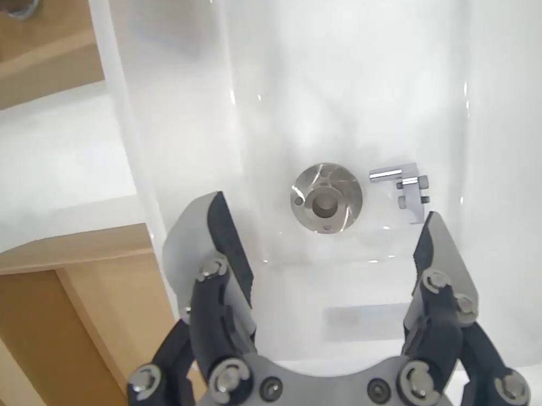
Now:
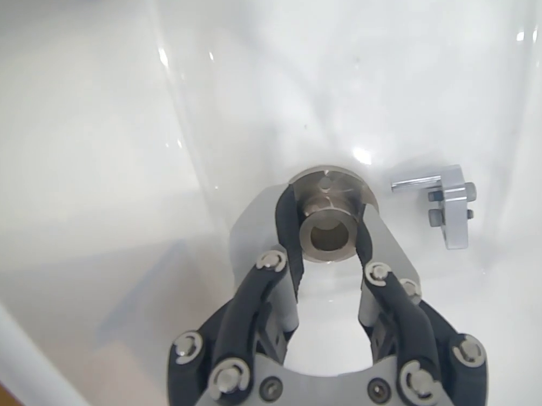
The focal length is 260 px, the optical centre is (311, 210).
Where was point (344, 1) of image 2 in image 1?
[337, 59]
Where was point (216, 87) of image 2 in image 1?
[259, 108]
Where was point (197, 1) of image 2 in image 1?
[253, 60]
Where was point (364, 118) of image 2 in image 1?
[351, 129]
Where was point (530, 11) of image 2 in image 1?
[464, 58]
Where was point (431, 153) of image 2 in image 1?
[399, 155]
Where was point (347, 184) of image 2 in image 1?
[340, 175]
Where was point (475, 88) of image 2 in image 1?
[427, 111]
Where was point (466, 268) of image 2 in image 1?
hidden
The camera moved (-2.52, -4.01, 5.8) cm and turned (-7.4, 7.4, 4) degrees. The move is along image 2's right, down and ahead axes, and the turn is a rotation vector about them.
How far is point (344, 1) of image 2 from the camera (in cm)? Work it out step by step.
In image 1: (337, 59)
Lens distortion: too large to triangulate
Depth by eye: about 10.1 cm
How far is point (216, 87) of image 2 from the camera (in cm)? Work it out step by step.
In image 1: (259, 108)
Lens distortion: small
Without the rotation = (259, 108) rotated by (7.4, -7.4, -4) degrees = (209, 68)
Parallax in y = 68 - 87 = -19 px
Pixels from centre = 68 - 210 = -142 px
Depth = (focal length * move down - pixels from centre * move ahead) / parallax = (260 * (-4.01) - (-142) * 5.8) / (-19) = (-1042.6 - (-823.6)) / (-19) = -219 / (-19) = 11.5 cm
